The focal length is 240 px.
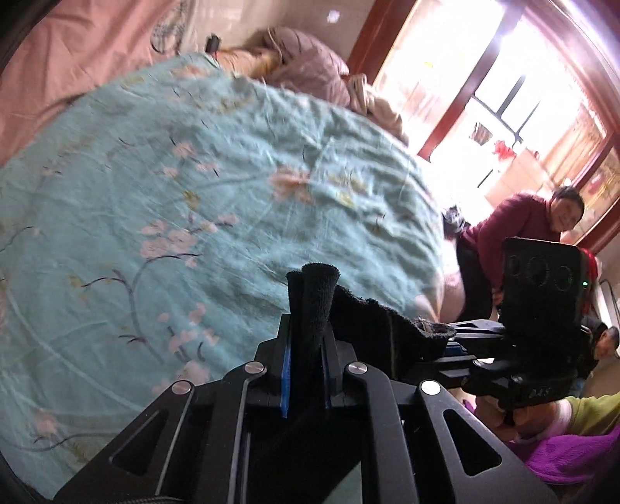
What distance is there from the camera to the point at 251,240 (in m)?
0.211

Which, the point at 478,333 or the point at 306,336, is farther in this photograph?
the point at 478,333

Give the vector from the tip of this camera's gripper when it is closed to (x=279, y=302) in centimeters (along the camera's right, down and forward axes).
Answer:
(-2.0, -0.1, 5.9)

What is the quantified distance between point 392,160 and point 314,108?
0.577 ft

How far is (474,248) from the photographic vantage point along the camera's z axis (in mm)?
948

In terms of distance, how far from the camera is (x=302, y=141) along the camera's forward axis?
1.046 feet

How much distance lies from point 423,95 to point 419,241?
74.00 inches

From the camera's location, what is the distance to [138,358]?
13.5 cm

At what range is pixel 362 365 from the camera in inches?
3.06

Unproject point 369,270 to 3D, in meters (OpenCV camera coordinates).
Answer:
(0.063, 0.010, 0.230)

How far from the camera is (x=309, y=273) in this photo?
0.390 feet

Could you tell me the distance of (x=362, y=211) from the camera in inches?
10.46

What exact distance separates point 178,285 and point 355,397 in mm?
161

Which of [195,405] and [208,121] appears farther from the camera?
[208,121]

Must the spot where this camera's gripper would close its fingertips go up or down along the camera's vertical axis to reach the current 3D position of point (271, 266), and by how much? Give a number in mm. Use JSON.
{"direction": "up", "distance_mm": 29}

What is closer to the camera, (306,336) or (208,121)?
(306,336)

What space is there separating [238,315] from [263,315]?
19mm

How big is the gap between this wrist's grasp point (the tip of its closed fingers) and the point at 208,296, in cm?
8.8

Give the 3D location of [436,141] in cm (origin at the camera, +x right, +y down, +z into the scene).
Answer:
(100.9, -90.6, 146.5)

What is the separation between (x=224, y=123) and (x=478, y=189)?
350.4 cm

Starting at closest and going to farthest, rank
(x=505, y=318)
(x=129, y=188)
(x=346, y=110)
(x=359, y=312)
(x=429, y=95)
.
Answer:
(x=359, y=312), (x=505, y=318), (x=129, y=188), (x=346, y=110), (x=429, y=95)

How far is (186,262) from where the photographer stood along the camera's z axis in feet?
0.606

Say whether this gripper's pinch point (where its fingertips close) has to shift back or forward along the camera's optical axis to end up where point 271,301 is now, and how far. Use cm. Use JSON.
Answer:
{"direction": "forward", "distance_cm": 5.7}

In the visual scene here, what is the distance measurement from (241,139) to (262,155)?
4.1 cm

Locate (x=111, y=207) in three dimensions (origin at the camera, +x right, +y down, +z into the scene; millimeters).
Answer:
(-199, -54, 182)

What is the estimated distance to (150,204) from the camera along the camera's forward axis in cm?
19.9

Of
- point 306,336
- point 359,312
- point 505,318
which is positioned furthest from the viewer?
point 505,318
